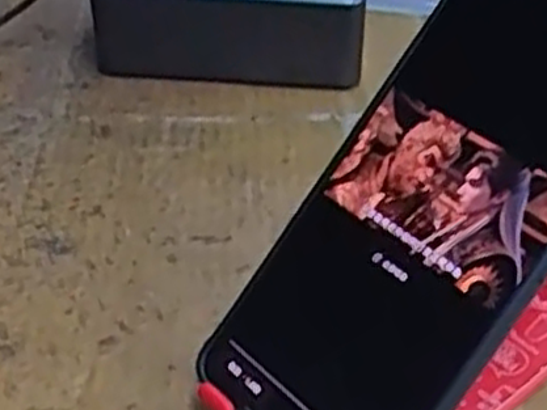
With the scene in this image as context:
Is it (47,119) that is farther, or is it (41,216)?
(47,119)

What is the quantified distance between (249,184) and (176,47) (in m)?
0.088

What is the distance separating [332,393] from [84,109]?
22.3cm

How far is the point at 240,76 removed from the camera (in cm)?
44.8

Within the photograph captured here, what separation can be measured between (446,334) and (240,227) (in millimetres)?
136

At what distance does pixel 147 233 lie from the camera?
0.372 m

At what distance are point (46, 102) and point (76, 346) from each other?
0.150 m

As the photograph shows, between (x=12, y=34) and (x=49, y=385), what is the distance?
23.0 cm

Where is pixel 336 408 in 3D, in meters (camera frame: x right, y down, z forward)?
(0.018, 0.058, 0.265)

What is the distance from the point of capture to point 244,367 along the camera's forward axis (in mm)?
286

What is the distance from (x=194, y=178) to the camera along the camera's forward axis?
397 mm

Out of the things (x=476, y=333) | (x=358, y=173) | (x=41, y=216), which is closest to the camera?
(x=476, y=333)

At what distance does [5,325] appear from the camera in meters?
0.336

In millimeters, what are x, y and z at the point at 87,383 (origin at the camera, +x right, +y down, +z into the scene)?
(-63, 60, 316)

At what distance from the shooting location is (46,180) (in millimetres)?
398

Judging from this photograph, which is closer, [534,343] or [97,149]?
[534,343]

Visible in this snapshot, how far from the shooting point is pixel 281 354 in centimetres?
28.1

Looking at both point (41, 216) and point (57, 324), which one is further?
point (41, 216)

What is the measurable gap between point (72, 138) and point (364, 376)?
0.211m

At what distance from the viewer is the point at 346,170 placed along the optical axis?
0.944 feet

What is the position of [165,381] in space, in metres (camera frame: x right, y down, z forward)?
(-0.036, 0.059, 0.314)

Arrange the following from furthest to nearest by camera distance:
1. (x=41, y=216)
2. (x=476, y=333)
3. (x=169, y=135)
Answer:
(x=169, y=135)
(x=41, y=216)
(x=476, y=333)

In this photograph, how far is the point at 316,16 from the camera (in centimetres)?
43.1
